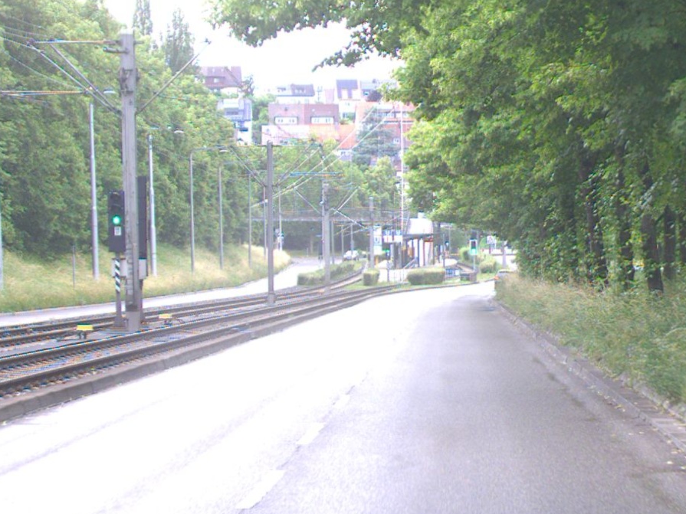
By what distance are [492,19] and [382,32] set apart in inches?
194

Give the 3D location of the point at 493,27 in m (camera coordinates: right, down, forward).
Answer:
(2.04, -3.08, 35.45)

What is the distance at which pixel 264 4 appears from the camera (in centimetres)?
3042

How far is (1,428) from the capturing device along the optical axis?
24361 mm

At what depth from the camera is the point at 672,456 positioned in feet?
69.1

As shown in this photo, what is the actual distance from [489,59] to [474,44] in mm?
4100

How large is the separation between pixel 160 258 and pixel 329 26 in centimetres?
3480

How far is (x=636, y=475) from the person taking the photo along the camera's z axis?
1912 cm

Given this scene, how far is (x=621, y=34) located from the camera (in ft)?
104

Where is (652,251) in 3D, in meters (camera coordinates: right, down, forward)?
(6.13, -0.10, 51.79)

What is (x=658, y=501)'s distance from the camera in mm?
16970

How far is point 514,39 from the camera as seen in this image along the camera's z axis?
1388 inches

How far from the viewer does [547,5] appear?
3534 cm

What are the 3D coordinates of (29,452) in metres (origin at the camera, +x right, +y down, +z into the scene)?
(-2.58, 1.60, 21.74)

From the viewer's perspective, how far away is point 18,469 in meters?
19.6
